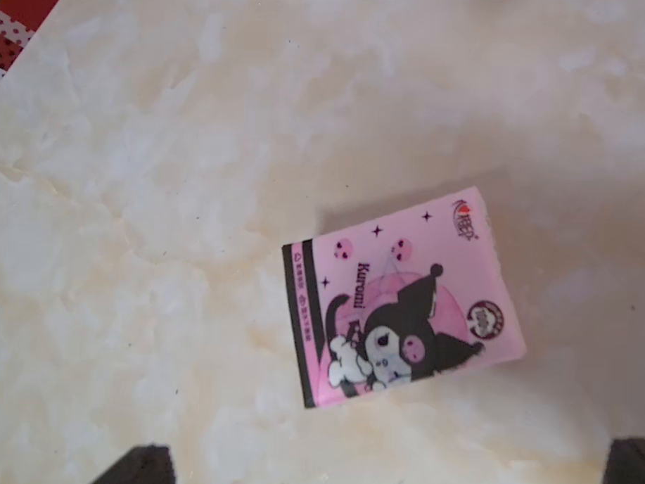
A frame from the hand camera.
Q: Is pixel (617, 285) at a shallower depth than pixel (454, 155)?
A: yes
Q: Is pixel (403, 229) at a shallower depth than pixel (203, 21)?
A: yes
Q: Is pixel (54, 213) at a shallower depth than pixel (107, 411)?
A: no
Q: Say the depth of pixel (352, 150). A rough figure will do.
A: 20 centimeters
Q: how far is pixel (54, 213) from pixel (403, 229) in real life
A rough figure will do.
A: 19 centimeters
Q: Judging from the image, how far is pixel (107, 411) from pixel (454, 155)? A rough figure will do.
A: 18 centimeters
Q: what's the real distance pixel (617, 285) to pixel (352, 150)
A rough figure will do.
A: 11 centimeters
